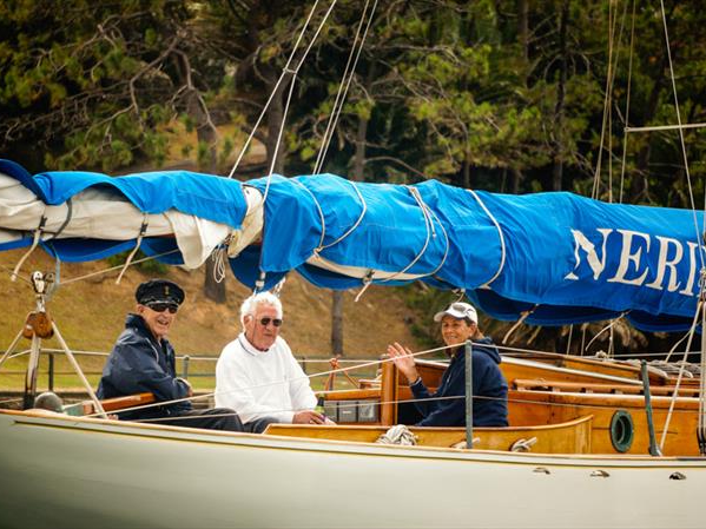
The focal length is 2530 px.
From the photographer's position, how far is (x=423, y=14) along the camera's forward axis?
200 ft

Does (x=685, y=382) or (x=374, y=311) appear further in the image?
(x=374, y=311)

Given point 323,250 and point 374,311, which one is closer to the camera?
point 323,250

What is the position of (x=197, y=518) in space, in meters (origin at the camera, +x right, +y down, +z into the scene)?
(-0.98, 1.61, 15.95)

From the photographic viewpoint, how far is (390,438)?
17.3m

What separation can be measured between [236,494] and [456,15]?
44.9 meters

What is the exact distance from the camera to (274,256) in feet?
61.3

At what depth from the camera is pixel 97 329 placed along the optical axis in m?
58.2

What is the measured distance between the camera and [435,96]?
183 feet

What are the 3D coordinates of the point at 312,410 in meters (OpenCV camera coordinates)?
(-0.30, 1.09, 18.84)

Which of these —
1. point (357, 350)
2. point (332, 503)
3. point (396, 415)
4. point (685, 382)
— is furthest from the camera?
point (357, 350)

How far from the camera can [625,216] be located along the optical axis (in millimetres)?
23061

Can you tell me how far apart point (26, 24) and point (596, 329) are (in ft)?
54.9

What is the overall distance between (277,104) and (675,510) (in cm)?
3889

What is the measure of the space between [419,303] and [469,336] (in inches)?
1823

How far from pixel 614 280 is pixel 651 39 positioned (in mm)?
34629

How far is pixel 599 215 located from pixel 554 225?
731 millimetres

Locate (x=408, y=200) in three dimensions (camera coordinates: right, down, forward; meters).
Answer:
(0.46, -0.52, 20.82)

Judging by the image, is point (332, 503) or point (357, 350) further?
point (357, 350)

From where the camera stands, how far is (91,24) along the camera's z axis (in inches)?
2196

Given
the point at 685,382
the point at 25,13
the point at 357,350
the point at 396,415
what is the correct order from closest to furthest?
the point at 396,415, the point at 685,382, the point at 25,13, the point at 357,350

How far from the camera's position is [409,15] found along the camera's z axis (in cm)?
5684

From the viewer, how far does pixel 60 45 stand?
185 feet
